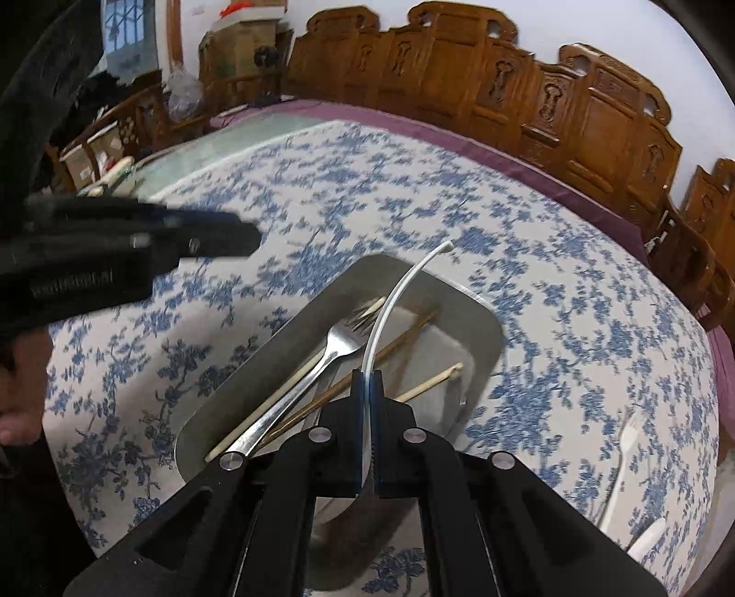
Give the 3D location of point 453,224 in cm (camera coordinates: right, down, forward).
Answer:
(11.3, -11.0, 34.2)

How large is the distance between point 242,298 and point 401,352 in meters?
0.15

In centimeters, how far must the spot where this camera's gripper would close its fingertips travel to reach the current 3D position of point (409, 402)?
8.2

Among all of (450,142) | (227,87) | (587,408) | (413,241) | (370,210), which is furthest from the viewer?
(227,87)

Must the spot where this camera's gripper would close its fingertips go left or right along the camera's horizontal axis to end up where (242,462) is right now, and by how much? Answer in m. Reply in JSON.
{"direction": "left", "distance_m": 0.036}

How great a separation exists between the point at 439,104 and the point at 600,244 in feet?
3.23

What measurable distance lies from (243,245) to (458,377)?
0.587 ft

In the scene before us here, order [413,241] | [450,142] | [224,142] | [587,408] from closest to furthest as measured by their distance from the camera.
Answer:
[587,408], [413,241], [224,142], [450,142]

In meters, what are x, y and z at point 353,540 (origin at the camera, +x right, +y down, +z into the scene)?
(-0.008, 0.148, 0.137)

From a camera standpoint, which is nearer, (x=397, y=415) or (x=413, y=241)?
(x=397, y=415)

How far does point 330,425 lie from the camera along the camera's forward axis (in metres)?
0.09

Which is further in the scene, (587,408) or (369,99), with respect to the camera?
(369,99)

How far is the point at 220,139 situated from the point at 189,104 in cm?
116.5

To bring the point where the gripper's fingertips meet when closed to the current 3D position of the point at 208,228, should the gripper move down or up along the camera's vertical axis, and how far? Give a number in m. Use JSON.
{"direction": "up", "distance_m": 0.071}

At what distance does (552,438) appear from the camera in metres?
0.18

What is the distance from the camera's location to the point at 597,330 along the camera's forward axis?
0.820ft

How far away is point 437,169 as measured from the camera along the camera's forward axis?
448mm

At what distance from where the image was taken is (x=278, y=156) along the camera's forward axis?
45.9 cm

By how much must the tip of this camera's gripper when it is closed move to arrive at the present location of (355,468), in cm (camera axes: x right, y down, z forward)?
(-0.4, 0.8, -5.8)

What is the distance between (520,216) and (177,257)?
44.3cm

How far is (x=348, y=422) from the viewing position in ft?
0.30

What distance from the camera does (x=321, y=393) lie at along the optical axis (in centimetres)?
19.7

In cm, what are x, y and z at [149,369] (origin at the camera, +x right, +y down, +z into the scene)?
(-19.4, 5.4, 19.6)

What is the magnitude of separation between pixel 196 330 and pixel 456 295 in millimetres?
224

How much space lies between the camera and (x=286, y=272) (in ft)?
0.90

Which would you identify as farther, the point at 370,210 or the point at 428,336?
the point at 370,210

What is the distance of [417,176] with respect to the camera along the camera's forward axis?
0.42 m
